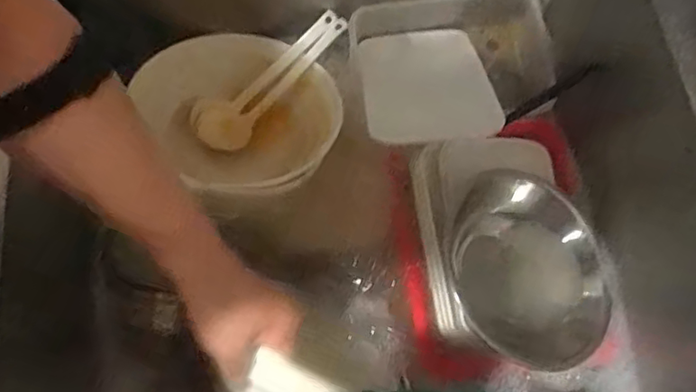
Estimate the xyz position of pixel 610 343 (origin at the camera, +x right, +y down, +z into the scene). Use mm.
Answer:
(255, 144, 575)

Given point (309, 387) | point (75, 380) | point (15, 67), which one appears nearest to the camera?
point (15, 67)

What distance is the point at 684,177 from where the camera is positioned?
1.902 feet

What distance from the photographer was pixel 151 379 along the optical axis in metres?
0.529

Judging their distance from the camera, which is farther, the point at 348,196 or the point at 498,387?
the point at 348,196

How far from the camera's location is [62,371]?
49.7 centimetres

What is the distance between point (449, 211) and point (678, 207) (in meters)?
0.226

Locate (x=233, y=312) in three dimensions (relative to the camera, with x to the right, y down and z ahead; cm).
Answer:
(-7.9, 8.0, 39.7)

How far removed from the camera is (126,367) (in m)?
0.523

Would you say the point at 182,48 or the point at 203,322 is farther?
the point at 182,48

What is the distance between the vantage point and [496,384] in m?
0.561

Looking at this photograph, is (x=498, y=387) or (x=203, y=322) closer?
(x=203, y=322)

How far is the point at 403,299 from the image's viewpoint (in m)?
0.606

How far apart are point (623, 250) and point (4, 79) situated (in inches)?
23.77

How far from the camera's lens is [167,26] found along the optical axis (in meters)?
0.637

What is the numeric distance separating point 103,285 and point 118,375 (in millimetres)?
83

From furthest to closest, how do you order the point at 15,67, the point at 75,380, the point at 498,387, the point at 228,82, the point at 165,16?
the point at 228,82 > the point at 165,16 > the point at 498,387 > the point at 75,380 > the point at 15,67

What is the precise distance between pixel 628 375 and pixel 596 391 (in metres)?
0.036

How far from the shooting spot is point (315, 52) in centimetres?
67.6

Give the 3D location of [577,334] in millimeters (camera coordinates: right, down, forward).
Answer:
(208, 126, 537)

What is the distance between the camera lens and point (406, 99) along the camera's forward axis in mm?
610

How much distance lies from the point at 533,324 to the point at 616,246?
0.490ft

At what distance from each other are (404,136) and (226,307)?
266mm
